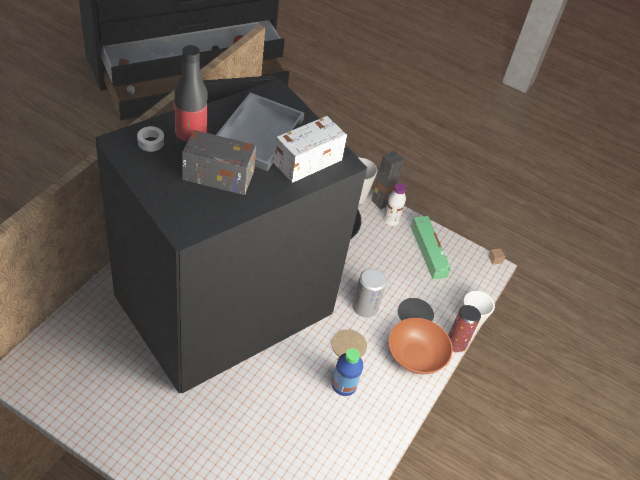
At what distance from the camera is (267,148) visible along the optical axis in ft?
5.24

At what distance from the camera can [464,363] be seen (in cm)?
271.4

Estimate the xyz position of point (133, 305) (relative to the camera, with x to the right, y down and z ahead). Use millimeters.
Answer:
(-424, 149, 1812)

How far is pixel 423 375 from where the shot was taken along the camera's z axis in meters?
1.90

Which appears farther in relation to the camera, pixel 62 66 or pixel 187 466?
pixel 62 66

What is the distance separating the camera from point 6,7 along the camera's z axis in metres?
3.67

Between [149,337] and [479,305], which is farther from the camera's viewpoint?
[479,305]

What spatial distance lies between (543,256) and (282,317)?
157.6 cm

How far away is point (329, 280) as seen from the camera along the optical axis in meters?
1.84

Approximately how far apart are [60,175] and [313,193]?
1798 millimetres

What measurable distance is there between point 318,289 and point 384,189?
0.45 metres

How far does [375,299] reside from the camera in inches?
75.70

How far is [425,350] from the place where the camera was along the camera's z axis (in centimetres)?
193.7

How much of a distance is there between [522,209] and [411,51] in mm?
1060

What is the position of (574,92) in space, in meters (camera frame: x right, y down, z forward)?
(1.207, -0.700, 3.786)

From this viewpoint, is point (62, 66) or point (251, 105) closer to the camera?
point (251, 105)

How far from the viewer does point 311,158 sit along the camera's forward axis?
5.022 feet
